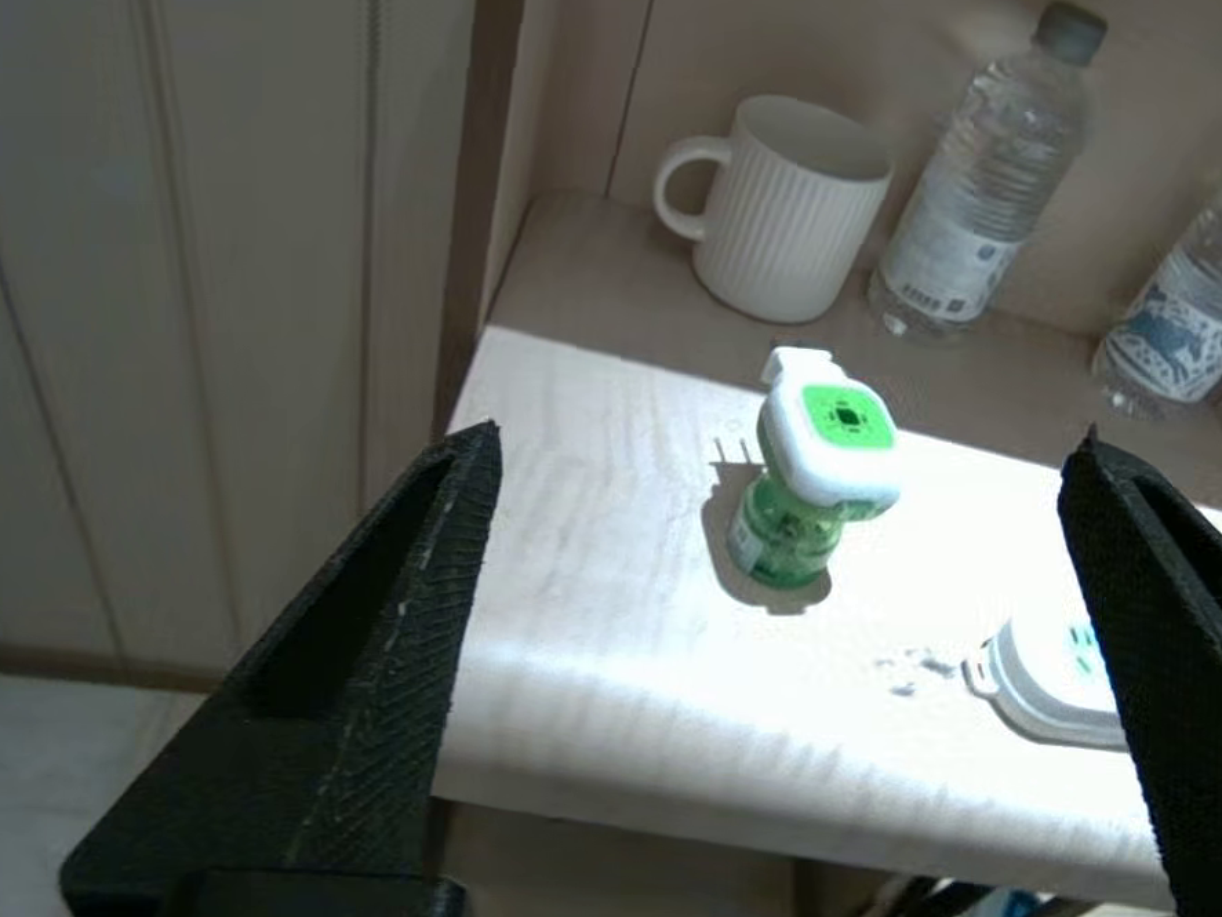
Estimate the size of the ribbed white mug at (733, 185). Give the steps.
Real size: about 11.3 cm
Edge pixels: (664, 154), (860, 244)
Size in the image = sqrt((860 - 664)^2 + (244 - 154)^2) = 216 px
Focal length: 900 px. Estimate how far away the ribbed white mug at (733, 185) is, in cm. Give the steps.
Distance = focal length * real size / size in the image = 900 * 11.3 / 216 = 47.1 cm
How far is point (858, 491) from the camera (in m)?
0.324
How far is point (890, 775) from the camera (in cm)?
34.4
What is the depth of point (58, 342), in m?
0.660
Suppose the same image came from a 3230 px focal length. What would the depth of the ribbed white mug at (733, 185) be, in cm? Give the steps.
Distance = focal length * real size / size in the image = 3230 * 11.3 / 216 = 169.0 cm
